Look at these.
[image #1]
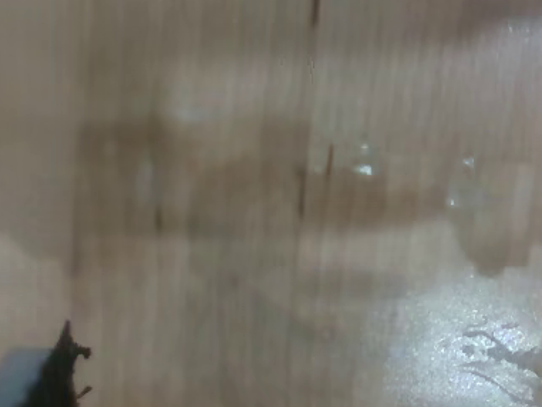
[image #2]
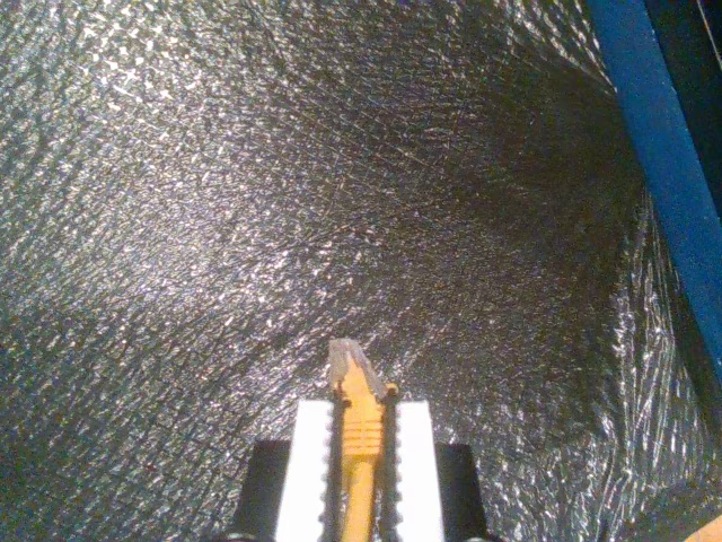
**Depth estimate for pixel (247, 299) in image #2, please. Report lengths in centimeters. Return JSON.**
{"value_cm": 33.6}

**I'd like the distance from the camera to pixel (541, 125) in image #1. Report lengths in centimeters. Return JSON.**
{"value_cm": 15.9}

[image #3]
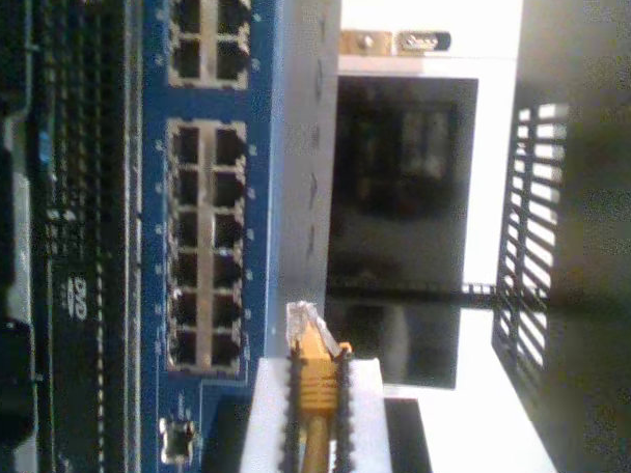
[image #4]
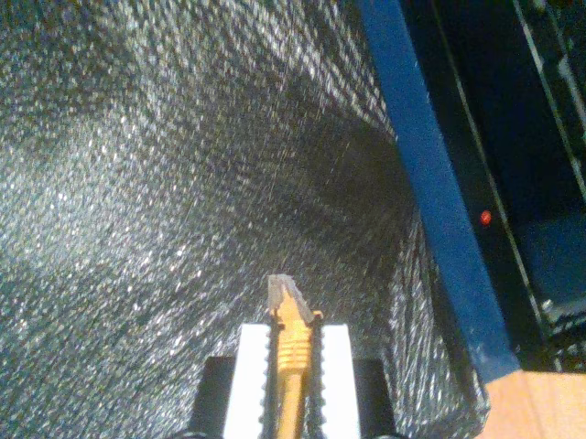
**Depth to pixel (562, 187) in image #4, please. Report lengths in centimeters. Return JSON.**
{"value_cm": 44.3}

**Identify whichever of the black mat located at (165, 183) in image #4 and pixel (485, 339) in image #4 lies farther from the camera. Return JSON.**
{"value": "pixel (485, 339) in image #4"}

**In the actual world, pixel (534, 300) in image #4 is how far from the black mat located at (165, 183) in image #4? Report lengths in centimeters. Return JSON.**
{"value_cm": 33.5}

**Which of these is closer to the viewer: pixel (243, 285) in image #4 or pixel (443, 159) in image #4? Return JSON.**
{"value": "pixel (243, 285) in image #4"}

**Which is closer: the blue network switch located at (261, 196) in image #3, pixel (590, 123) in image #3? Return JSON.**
{"value": "blue network switch located at (261, 196) in image #3"}

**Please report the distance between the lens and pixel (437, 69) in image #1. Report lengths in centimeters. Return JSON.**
{"value_cm": 15.7}

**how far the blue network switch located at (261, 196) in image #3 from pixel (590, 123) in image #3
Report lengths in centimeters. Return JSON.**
{"value_cm": 23.8}

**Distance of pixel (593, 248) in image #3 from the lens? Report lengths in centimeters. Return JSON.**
{"value_cm": 34.2}

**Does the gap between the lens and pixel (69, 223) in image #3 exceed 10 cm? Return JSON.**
{"value": true}

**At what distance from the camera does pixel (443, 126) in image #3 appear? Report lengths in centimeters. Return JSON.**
{"value_cm": 80.7}

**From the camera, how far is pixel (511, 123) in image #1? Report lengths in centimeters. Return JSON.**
{"value_cm": 15.9}

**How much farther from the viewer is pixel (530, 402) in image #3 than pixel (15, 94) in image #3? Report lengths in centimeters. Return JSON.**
{"value_cm": 26.1}

